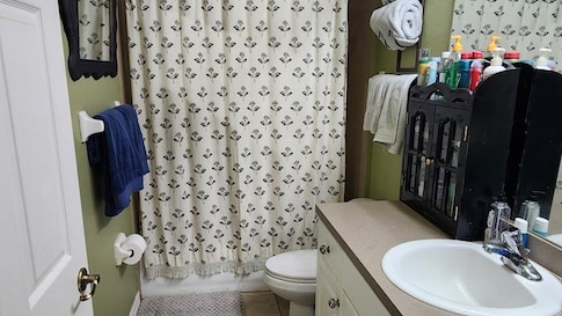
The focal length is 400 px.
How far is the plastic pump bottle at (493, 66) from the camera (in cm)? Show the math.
Opposite edges: (481, 79), (505, 67)
Actual size: about 8.5 cm
Size in pixels = sqrt((505 - 481)^2 + (79 - 67)^2) = 27 px
Distance from the camera = focal length * actual size / size in pixels = 400 * 8.5 / 27 = 125.9 cm
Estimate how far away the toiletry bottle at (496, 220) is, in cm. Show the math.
Opposite edges: (502, 197), (492, 244)
Actual size: about 15.3 cm
Size in pixels = sqrt((502 - 492)^2 + (244 - 197)^2) = 48 px
Distance from the camera = focal length * actual size / size in pixels = 400 * 15.3 / 48 = 127.5 cm
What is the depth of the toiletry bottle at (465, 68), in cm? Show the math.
Opposite edges: (465, 51), (462, 88)
Actual size: about 12.8 cm
Size in pixels = sqrt((465 - 462)^2 + (88 - 51)^2) = 37 px
Distance from the camera = focal length * actual size / size in pixels = 400 * 12.8 / 37 = 138.4 cm
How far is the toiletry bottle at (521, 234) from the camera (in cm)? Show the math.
Opposite edges: (517, 217), (527, 246)
Actual size: about 9.3 cm
Size in pixels = sqrt((527 - 517)^2 + (246 - 217)^2) = 31 px
Distance from the camera = focal length * actual size / size in pixels = 400 * 9.3 / 31 = 120.0 cm
